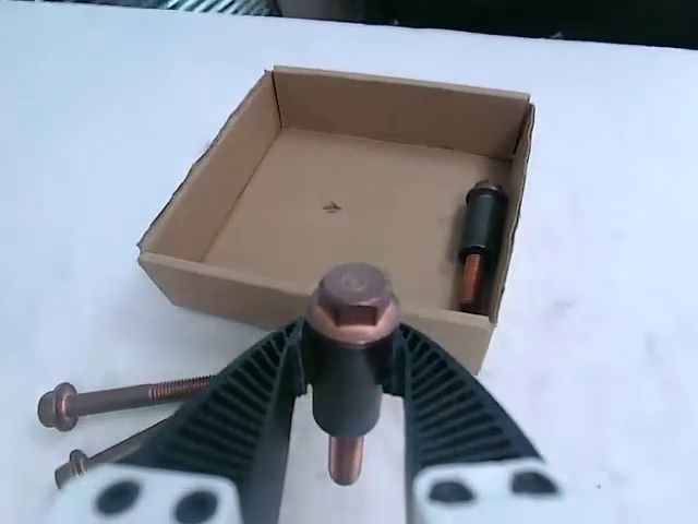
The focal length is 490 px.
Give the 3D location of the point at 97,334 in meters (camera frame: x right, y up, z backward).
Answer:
(-0.136, -0.037, -0.253)

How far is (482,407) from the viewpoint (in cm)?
9.7

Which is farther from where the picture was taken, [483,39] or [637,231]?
[483,39]

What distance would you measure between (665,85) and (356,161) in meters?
0.235

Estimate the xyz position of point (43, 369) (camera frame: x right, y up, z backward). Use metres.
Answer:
(-0.157, -0.053, -0.242)

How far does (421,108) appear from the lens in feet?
0.942

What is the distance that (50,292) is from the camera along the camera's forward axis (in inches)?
10.81

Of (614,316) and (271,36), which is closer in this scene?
(614,316)

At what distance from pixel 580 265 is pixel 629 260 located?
0.98 inches

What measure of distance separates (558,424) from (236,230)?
19.6 cm

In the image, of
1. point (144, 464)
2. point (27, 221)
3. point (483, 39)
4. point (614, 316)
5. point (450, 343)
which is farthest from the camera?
point (483, 39)

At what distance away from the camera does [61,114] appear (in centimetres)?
40.2

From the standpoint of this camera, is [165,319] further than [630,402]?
Yes

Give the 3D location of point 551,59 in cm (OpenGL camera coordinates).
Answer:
(15.0, 16.2, -39.4)

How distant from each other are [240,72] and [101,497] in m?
0.409

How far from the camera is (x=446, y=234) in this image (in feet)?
0.895

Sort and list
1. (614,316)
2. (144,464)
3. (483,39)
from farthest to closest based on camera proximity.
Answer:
1. (483,39)
2. (614,316)
3. (144,464)

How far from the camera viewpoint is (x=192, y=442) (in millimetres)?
87

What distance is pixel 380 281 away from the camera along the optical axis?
0.119 meters

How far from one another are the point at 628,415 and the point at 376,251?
0.139m

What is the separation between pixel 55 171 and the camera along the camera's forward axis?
0.350 m

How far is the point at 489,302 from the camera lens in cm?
22.4

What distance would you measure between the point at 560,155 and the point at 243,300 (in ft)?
0.718
